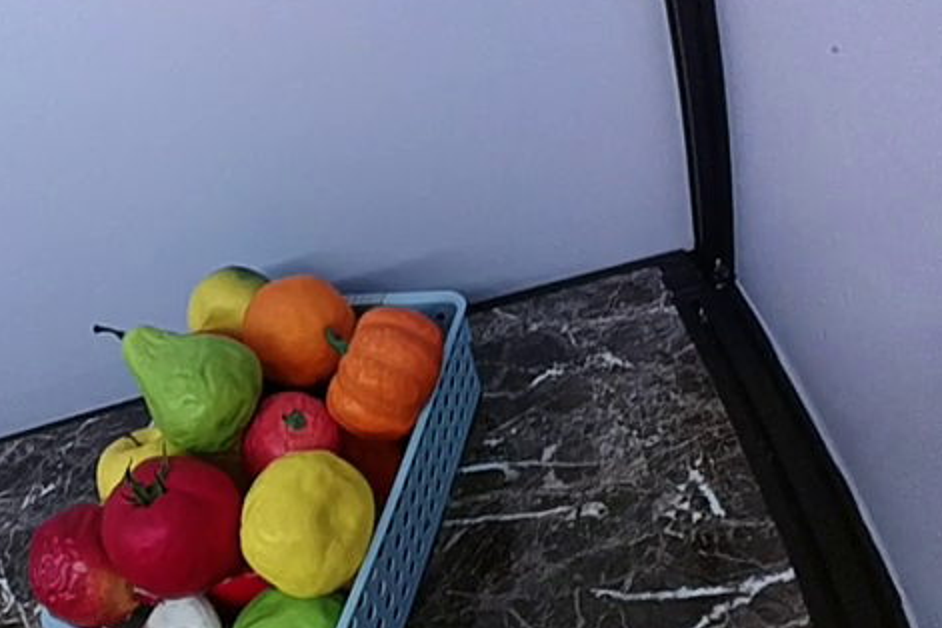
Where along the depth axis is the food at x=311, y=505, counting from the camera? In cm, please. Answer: That's 31.6 cm.
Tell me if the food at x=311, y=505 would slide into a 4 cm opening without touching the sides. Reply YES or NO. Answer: NO
